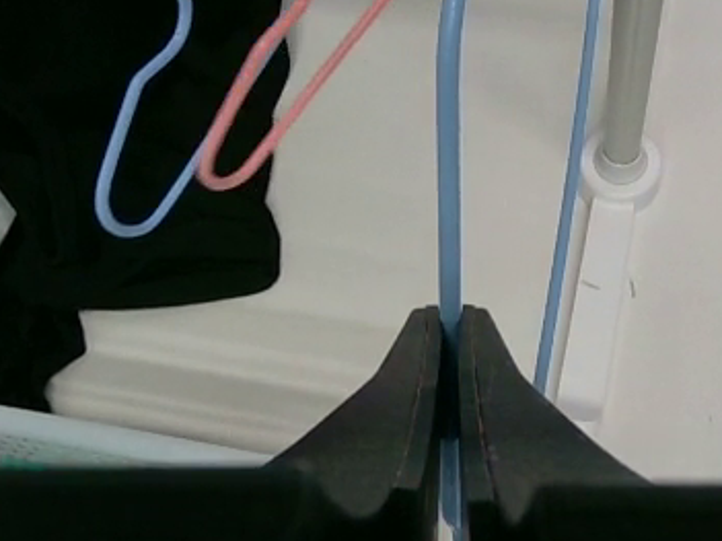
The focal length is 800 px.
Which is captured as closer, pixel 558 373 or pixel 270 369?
pixel 558 373

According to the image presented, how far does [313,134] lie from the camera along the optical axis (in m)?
0.606

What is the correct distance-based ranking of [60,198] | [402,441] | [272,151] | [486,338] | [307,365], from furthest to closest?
[272,151] > [307,365] > [60,198] > [486,338] > [402,441]

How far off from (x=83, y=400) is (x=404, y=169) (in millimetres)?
272

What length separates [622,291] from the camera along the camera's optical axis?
0.509 meters

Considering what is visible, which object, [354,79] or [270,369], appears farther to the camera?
[354,79]

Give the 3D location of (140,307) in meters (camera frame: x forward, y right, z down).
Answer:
(0.572, -0.149, 0.025)

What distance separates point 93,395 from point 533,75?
15.24 inches

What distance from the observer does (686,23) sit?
1.904 feet

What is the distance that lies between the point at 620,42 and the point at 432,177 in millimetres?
207

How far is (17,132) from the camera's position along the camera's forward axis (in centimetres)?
46.6

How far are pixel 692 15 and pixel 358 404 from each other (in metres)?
0.585

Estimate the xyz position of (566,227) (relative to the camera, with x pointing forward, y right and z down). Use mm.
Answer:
(538, 141, -30)

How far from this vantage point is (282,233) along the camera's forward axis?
1.919 feet

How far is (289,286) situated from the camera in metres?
0.571

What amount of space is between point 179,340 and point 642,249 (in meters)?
0.324

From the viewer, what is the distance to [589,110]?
566 mm

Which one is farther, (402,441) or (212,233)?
(212,233)

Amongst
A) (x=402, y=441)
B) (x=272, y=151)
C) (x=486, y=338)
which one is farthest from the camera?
(x=272, y=151)

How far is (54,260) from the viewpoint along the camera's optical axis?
0.547 m

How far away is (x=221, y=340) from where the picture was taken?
0.568 m

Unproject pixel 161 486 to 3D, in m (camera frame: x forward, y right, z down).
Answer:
(0.035, -0.008, 0.009)

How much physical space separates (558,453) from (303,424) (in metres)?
0.469
